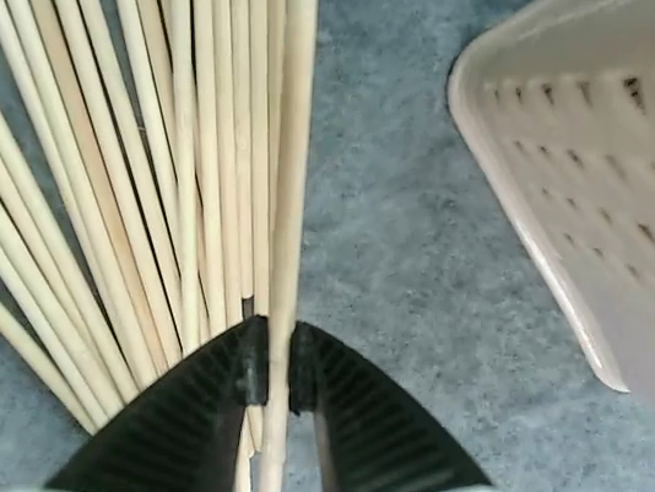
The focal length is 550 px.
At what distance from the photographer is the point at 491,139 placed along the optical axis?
174 mm

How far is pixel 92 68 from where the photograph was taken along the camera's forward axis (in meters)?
0.17

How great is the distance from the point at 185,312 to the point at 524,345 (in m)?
0.12

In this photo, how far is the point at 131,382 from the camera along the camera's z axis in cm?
19.2

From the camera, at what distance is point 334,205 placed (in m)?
0.19

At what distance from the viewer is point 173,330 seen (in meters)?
0.19

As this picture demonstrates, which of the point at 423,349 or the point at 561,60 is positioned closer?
the point at 561,60

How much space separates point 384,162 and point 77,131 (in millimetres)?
99

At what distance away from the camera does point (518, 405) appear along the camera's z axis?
212 millimetres

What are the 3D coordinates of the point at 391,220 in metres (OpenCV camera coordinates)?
(0.022, -0.009, 0.191)

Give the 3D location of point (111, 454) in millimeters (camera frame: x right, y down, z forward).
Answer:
(-33, 32, 85)

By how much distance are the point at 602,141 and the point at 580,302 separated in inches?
3.81

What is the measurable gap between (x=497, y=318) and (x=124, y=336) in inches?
5.18

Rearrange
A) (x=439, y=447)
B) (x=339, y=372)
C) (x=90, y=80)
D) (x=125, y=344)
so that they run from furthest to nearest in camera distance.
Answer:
1. (x=125, y=344)
2. (x=90, y=80)
3. (x=339, y=372)
4. (x=439, y=447)

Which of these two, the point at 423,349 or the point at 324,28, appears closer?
the point at 324,28

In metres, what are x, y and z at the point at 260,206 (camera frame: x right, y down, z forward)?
(-0.022, -0.013, 0.184)

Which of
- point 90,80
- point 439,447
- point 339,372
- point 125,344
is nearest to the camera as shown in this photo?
point 439,447

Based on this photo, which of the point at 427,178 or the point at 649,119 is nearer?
the point at 649,119

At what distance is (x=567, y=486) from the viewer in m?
0.22

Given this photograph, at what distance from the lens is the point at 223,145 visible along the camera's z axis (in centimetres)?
17.8

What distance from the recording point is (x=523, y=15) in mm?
177

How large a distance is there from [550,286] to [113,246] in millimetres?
152

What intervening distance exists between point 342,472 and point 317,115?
123 mm
